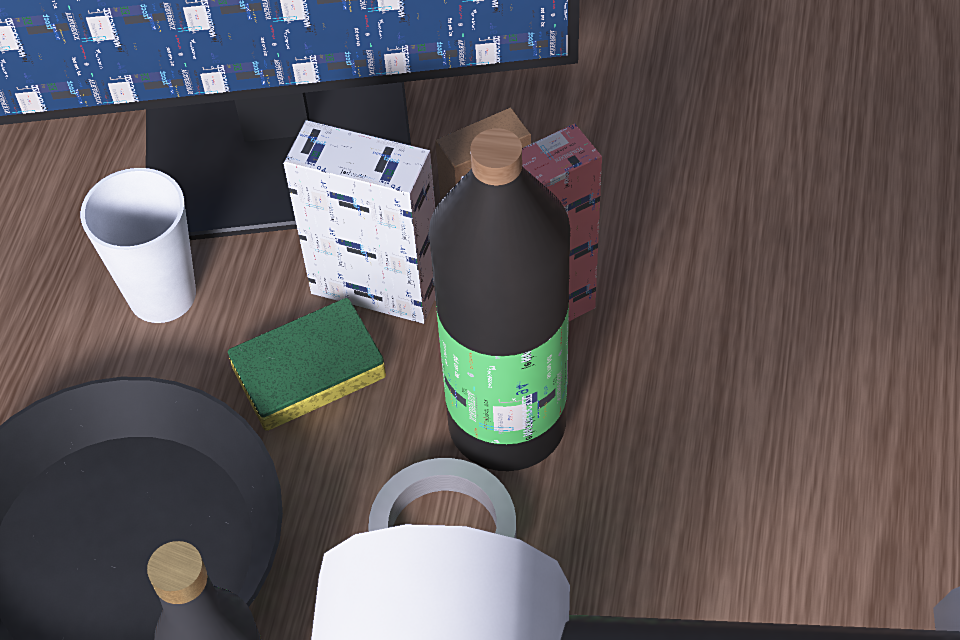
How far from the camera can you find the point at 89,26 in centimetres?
120.0

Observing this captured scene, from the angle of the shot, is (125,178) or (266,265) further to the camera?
(266,265)

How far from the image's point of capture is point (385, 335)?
1.24 meters

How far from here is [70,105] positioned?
1.27 metres

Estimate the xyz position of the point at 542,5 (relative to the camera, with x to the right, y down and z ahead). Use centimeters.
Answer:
(4.8, -24.1, 123.4)

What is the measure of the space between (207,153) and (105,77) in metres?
0.12

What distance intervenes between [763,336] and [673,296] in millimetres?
76

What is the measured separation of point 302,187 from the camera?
114.7 cm

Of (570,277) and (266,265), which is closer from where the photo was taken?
(570,277)

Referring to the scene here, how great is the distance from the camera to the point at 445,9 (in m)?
1.23

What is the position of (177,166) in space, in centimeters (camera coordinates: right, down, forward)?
(-24.9, -12.7, 132.8)

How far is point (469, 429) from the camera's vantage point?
113.6cm

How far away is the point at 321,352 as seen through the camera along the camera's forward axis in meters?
1.20

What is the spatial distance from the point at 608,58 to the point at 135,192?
1.417ft

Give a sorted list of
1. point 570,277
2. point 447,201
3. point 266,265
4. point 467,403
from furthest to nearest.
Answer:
point 266,265, point 570,277, point 467,403, point 447,201

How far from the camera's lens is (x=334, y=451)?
1.18 m

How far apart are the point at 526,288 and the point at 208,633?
0.28 meters
